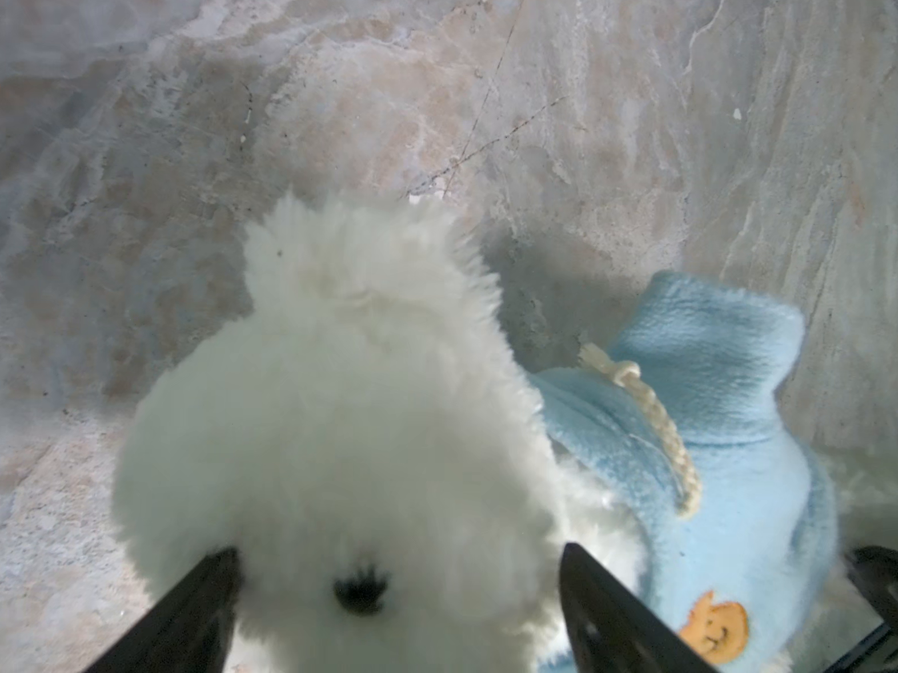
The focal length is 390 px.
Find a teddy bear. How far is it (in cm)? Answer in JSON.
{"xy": [665, 450], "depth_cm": 12.1}
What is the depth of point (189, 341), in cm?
14.7
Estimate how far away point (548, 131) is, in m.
0.202
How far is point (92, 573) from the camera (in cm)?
14.0
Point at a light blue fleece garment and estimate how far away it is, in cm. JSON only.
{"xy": [710, 338], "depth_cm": 13.5}
